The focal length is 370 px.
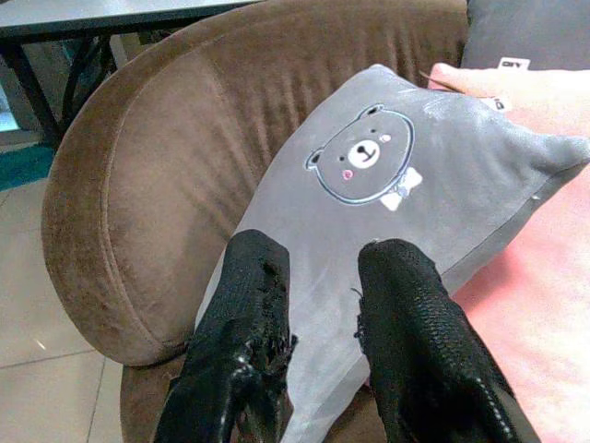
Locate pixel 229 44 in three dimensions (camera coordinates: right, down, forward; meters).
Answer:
(-0.097, -0.253, 0.546)

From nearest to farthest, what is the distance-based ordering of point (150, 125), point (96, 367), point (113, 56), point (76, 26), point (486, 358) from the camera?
point (486, 358), point (150, 125), point (76, 26), point (96, 367), point (113, 56)

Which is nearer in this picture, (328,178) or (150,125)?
(328,178)

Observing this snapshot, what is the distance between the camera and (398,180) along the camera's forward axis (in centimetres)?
24.6

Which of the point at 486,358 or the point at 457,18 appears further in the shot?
the point at 457,18

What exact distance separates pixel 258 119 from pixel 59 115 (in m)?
0.502

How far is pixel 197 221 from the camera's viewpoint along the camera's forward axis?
0.503 m

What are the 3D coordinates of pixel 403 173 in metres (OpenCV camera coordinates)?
(0.070, -0.029, 0.245)

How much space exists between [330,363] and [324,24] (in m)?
0.498

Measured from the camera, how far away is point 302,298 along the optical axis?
0.923ft

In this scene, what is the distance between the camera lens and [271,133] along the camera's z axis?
56.8cm

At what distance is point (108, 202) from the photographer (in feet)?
1.363

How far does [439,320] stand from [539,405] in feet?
1.116

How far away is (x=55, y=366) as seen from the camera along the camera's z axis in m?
0.911

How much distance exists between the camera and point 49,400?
0.857 m

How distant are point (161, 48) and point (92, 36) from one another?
0.205m

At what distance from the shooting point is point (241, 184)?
56.6 cm

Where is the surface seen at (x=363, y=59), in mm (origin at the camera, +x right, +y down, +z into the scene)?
(104, -245, 578)

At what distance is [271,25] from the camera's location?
0.564 metres

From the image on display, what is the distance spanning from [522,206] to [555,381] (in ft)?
0.638

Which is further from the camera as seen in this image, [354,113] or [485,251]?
[354,113]

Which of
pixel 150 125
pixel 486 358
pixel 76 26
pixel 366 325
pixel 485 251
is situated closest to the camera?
pixel 486 358

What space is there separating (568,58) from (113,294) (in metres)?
0.538
